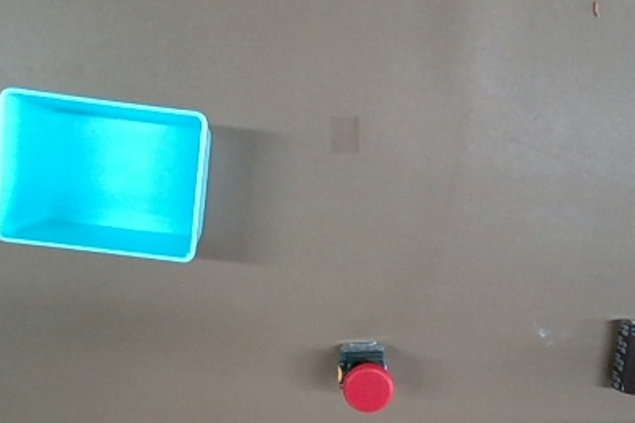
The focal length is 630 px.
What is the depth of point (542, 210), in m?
0.54
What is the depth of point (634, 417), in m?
0.57
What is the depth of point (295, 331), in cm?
54.6
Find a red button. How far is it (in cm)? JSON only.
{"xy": [369, 381], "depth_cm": 47.4}
